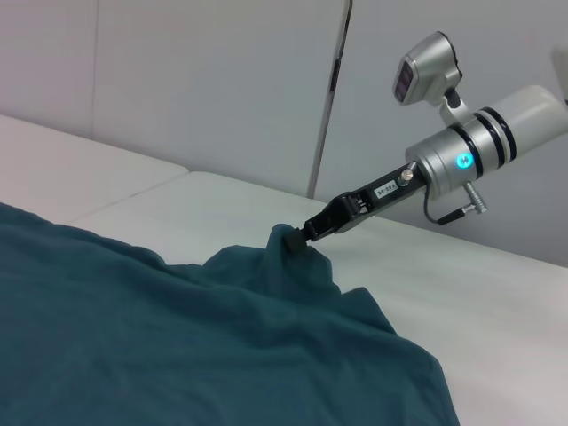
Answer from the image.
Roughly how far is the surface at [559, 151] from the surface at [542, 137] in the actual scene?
roughly 26.8 cm
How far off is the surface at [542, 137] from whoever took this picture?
roughly 46.4 cm
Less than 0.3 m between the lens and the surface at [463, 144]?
no
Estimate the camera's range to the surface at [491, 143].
roughly 46.2 cm
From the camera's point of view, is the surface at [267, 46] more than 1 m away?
no
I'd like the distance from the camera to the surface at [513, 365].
roughly 45.6 cm
